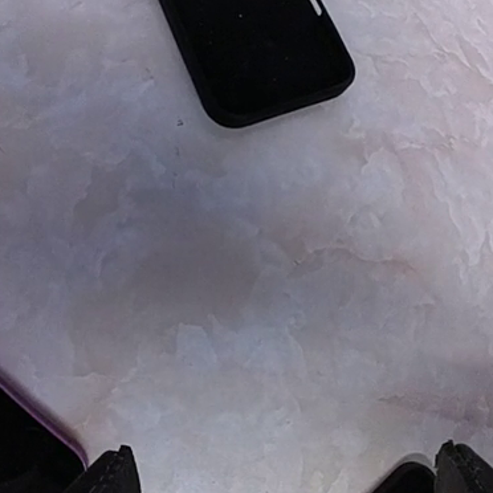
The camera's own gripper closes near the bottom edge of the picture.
How far is the black phone case at (265, 53) from the end of the gripper fingers?
17.8 centimetres
